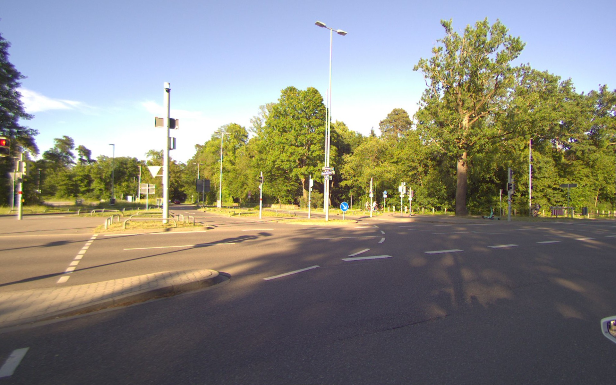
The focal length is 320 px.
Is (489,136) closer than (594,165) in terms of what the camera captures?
Yes

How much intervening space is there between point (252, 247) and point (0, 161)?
38964mm

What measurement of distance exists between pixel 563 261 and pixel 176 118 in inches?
579

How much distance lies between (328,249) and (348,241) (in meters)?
1.66

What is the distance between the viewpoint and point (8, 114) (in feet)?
94.0

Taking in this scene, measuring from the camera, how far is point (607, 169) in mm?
50632

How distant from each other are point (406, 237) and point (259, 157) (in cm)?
5309

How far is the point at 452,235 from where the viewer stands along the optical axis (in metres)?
12.0

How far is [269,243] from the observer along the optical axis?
902 cm

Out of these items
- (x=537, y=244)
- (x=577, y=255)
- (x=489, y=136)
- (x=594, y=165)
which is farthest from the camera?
(x=594, y=165)

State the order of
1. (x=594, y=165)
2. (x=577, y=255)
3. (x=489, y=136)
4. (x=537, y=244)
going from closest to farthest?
(x=577, y=255)
(x=537, y=244)
(x=489, y=136)
(x=594, y=165)

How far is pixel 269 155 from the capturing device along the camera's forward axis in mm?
57225

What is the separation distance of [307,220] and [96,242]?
36.1ft

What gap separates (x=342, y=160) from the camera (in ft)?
200

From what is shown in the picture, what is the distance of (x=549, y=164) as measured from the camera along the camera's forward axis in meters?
47.1

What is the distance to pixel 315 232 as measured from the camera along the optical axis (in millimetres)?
11867

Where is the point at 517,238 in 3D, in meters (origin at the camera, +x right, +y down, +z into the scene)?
(7.38, 1.51, 11.28)

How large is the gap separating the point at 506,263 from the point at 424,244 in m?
2.53

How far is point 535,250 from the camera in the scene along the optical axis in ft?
29.4

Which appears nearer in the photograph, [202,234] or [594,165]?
[202,234]

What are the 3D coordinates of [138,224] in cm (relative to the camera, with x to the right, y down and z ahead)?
(-680, 111, 1247)

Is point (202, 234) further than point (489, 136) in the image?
No

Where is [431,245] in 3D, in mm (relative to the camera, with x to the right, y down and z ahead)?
(3612, 1449, 9438)
